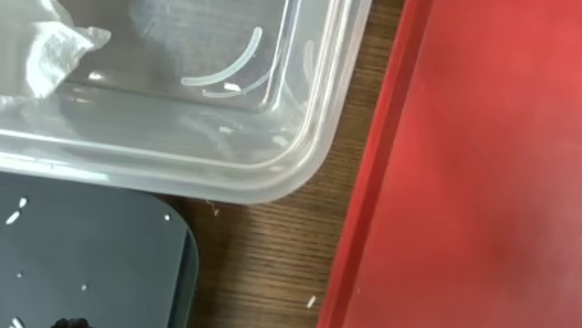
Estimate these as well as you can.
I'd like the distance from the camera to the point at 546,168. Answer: 0.224 m
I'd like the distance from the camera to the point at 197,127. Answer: 0.211 m
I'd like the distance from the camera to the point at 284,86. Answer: 0.211 m
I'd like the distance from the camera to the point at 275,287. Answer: 0.229 m
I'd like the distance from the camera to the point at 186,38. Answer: 0.205 m
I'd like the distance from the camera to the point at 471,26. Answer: 0.210 m
